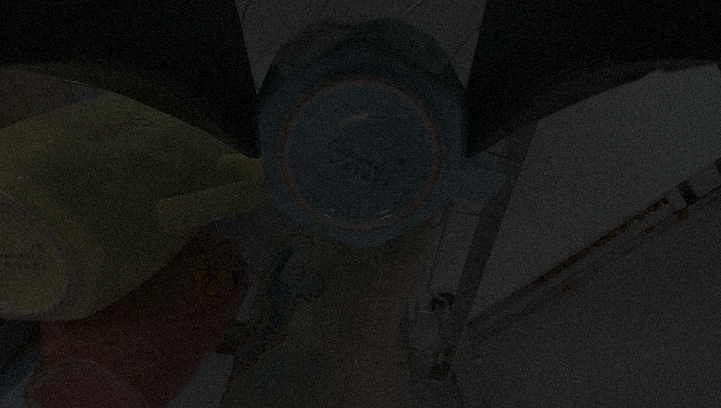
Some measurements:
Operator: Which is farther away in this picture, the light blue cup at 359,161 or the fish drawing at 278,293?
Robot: Between the light blue cup at 359,161 and the fish drawing at 278,293, the object deeper in the scene is the fish drawing.
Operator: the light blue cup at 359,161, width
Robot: The real-world width of the light blue cup at 359,161 is close to 6.2 centimetres.
